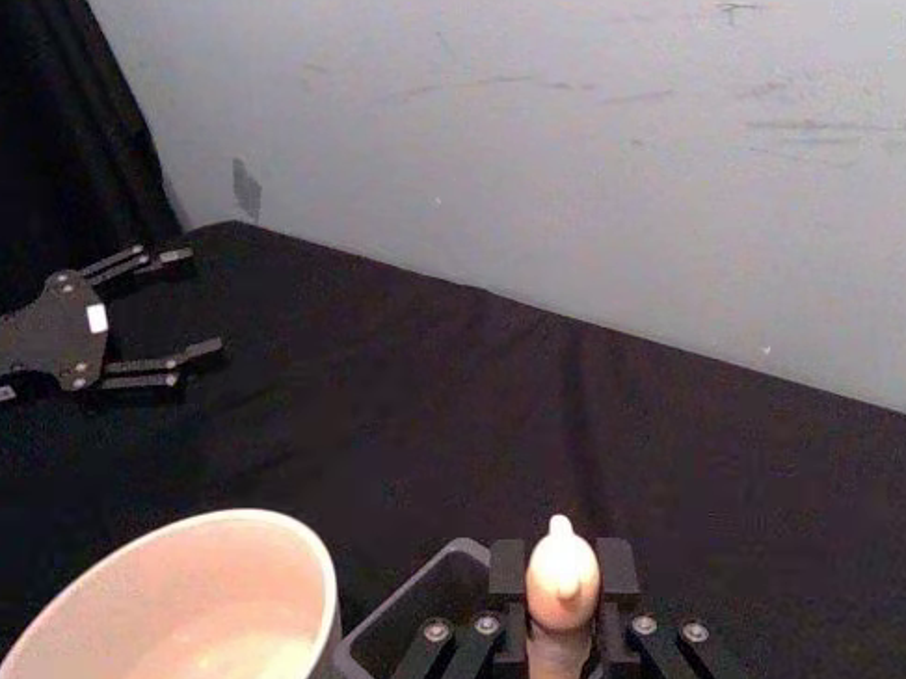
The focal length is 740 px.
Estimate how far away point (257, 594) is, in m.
0.34
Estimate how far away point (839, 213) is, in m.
0.39
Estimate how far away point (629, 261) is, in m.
0.51
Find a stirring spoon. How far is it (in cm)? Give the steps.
Position in the image: (564, 599)
Edge pixels: (527, 611), (594, 611)
Apparent size = 594 - 527 = 67 px
Real size ≈ 1.3 cm
Depth = focal length · real size / apparent size = 740 · 1.3 / 67 = 14.4 cm
